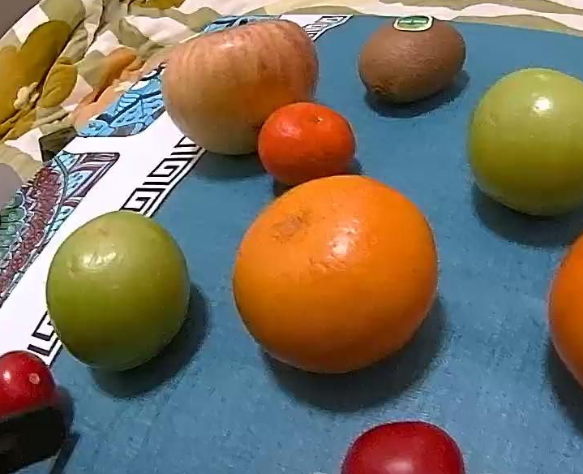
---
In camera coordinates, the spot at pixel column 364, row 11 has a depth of 874 millimetres.
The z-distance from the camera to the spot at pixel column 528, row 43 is 285 millimetres.
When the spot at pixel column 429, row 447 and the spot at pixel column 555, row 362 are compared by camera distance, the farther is the spot at pixel column 555, row 362.
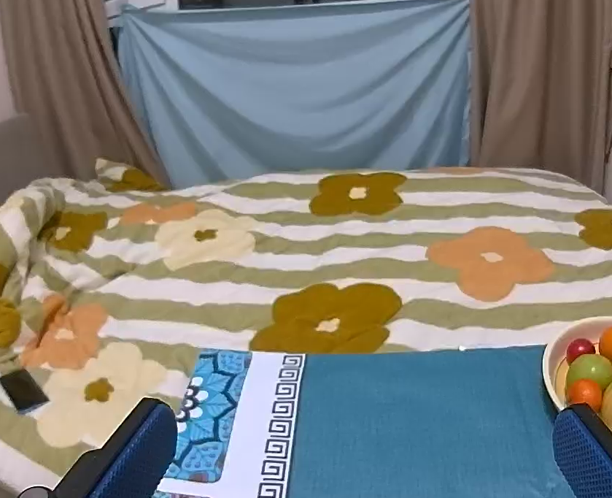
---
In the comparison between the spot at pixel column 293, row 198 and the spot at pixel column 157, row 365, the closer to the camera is the spot at pixel column 157, row 365.
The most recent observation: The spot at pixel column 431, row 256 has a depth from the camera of 987 millimetres.
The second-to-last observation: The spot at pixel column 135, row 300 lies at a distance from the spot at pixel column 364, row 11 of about 867 millimetres.
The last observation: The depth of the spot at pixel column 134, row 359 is 819 millimetres.
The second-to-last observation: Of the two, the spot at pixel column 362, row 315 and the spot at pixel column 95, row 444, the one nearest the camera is the spot at pixel column 362, row 315.
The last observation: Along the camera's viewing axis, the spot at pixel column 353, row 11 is 1446 millimetres out.
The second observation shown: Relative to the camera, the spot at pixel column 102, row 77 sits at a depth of 1480 millimetres.
